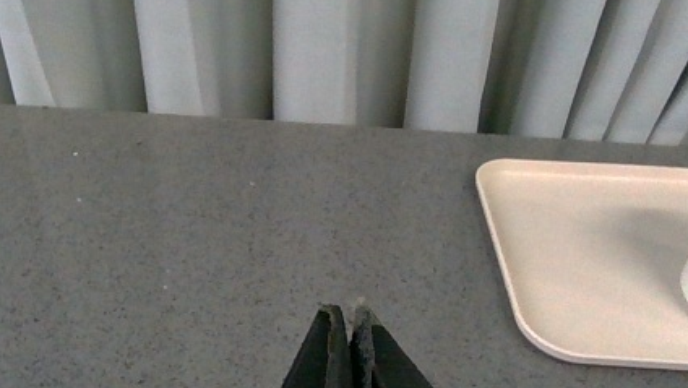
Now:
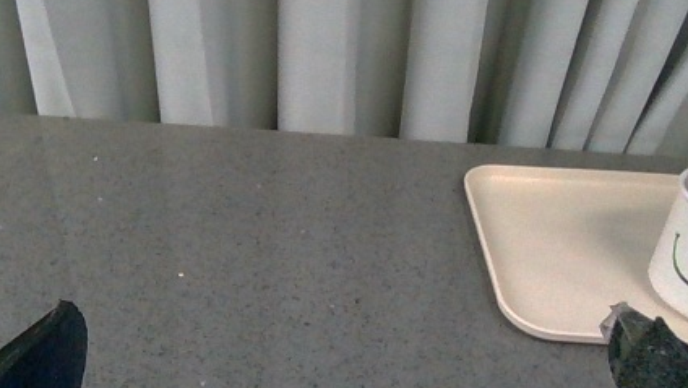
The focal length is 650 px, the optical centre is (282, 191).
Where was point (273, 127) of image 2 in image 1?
[268, 117]
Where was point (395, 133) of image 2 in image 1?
[399, 123]
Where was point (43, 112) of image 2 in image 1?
[20, 101]
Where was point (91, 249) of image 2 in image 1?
[68, 257]
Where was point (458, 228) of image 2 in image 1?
[469, 230]
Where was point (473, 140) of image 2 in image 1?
[484, 130]
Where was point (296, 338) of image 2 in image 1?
[292, 362]
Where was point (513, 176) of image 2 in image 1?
[528, 171]
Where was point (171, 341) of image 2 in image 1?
[152, 366]
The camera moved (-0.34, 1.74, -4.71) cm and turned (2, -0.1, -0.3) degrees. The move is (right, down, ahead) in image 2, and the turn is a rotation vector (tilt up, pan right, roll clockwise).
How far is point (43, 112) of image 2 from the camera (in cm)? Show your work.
Match in image 1: (20, 101)
Lens distortion: small
Without the rotation = (20, 101) rotated by (-2, 0.1, 0.3) degrees = (23, 123)
Shift in x = 23 − 43 = -20 px
Pixels from centre = 23 − 282 = -259 px
Depth = (focal length × move right − pixels from centre × move ahead) ÷ shift = (650 × (-0.34) − (-259) × (-4.71)) ÷ (-20) = (-221 − 1219.89) ÷ (-20) = -1440.89 ÷ (-20) = 72.0 cm
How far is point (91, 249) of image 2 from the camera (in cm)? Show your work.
Match in image 1: (68, 257)
Lens distortion: small
Without the rotation = (68, 257) rotated by (-2, 0.1, 0.3) degrees = (68, 279)
Shift in y = 279 − 249 = 30 px
Pixels from centre = 279 − 191 = 88 px
Depth = (focal length × move down − pixels from centre × move ahead) ÷ shift = (650 × 1.74 − 88 × (-4.71)) ÷ 30 = (1131 − (-414.48)) ÷ 30 = 1545.48 ÷ 30 = 51.5 cm
